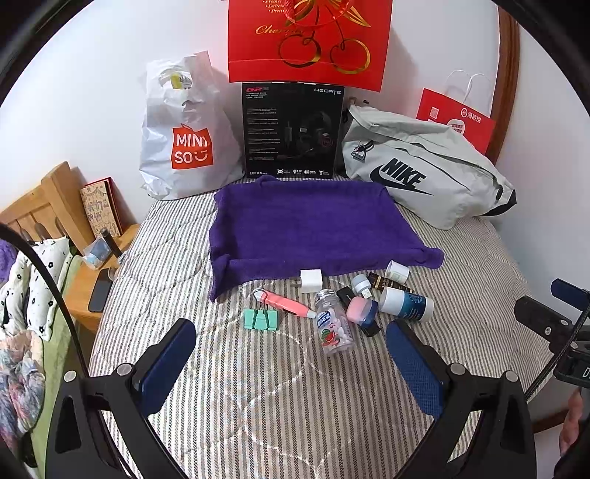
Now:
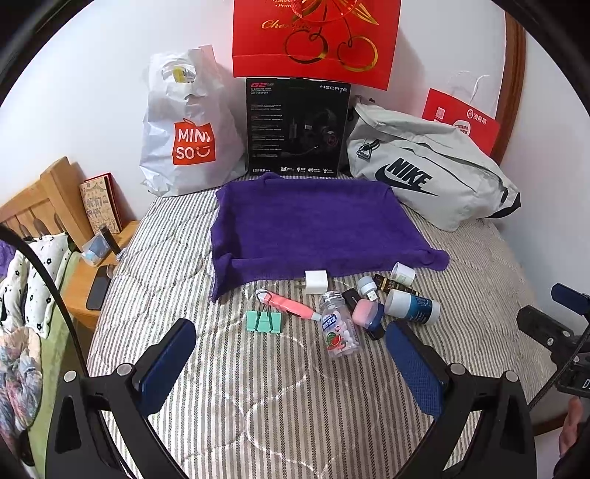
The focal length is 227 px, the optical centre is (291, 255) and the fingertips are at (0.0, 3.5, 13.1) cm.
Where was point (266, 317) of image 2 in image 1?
[262, 315]
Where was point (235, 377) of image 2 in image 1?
[233, 374]
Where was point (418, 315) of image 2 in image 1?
[412, 312]
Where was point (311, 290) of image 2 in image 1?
[307, 289]
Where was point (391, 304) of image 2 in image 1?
[385, 302]
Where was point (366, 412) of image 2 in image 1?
[361, 407]
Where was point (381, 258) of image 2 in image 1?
[376, 257]
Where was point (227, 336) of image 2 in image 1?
[225, 334]
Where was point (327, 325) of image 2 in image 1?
[322, 322]
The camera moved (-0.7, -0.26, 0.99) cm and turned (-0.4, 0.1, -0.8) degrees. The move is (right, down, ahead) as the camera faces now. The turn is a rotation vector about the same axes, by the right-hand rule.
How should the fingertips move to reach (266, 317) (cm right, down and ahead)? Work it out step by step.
Match in image 1: (262, 315)
Lens distortion: small
With the camera's turn undone = (262, 315) rotated by (0.4, -0.1, 0.8) degrees = (261, 313)
Parallax in x = 261 - 266 = -5 px, too small to triangulate
Depth by eye ~ 27.0 cm
Right of the camera ~ -3.2 cm
Down from the camera ~ 7.6 cm
From the fingertips = (right, down, depth) - fingertips = (-3.2, 7.6, 27.0) - (0.0, 3.5, 13.1) = (-3.2, 4.1, 13.9) cm
Is that point where the fingertips would close? no
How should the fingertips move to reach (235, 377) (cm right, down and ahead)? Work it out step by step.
Match in image 1: (233, 374)
Lens distortion: too large to triangulate
Depth by eye ~ 22.8 cm
Right of the camera ~ -6.5 cm
Down from the camera ~ 14.0 cm
From the fingertips = (right, down, depth) - fingertips = (-6.5, 14.0, 22.8) - (0.0, 3.5, 13.1) = (-6.5, 10.5, 9.7) cm
Is that point where the fingertips would close? no
